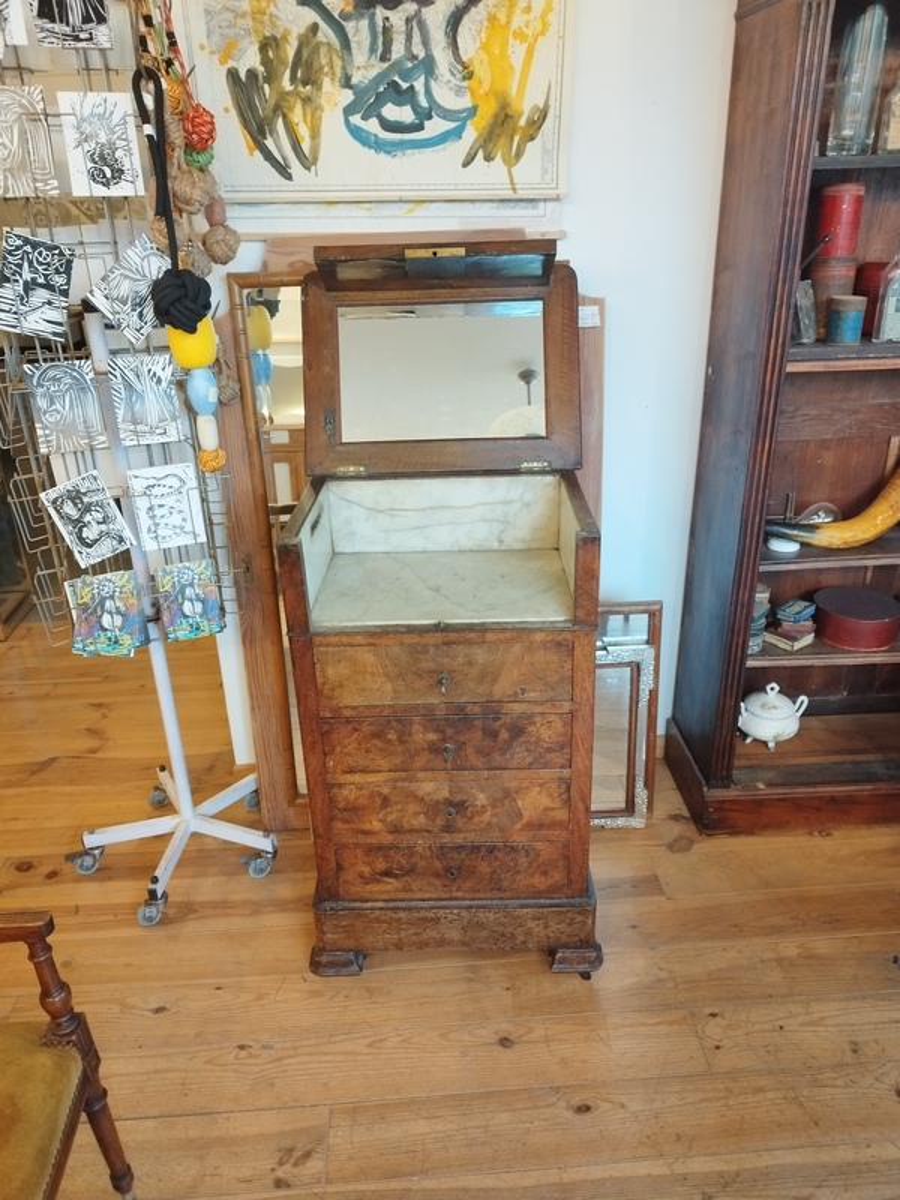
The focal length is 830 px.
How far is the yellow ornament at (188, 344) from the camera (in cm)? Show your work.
Edges: (200, 321), (212, 365)
Actual size ≈ 8.0 cm
Size in the image = √((212 - 200)² + (365 - 321)²) = 46 px
Depth = focal length × actual size / size in the image = 830 × 8.0 / 46 = 144.3 cm
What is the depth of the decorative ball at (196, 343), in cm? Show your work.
Edges: (200, 321), (212, 365)
Actual size ≈ 8.1 cm
Size in the image = √((212 - 200)² + (365 - 321)²) = 46 px
Depth = focal length × actual size / size in the image = 830 × 8.1 / 46 = 146.2 cm
